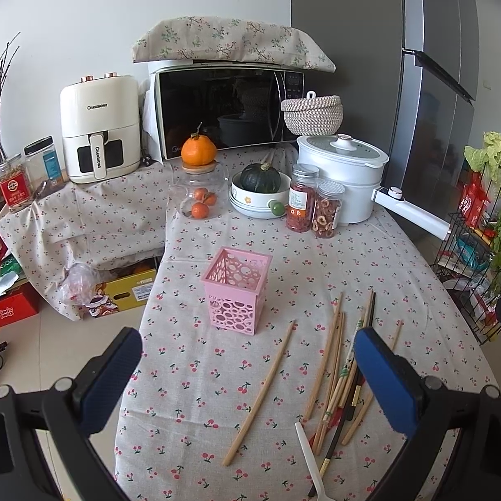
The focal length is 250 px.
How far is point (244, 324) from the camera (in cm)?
35.1
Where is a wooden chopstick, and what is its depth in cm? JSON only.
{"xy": [240, 436], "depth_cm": 24.2}
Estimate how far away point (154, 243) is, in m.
0.73
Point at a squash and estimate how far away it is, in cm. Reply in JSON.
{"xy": [199, 150], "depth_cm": 51.5}
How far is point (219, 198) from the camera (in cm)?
64.0
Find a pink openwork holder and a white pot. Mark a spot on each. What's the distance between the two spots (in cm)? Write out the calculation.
Pink openwork holder: pixel (236, 276), depth ≈ 39.2 cm
White pot: pixel (345, 160), depth ≈ 47.3 cm
Difference across the image ≈ 32.3 cm
Depth difference = 47.3 − 39.2 = 8.1 cm
Straight-line distance = √(difference across the image² + depth difference²) = √(32.3² + 8.1²) = 33.3 cm
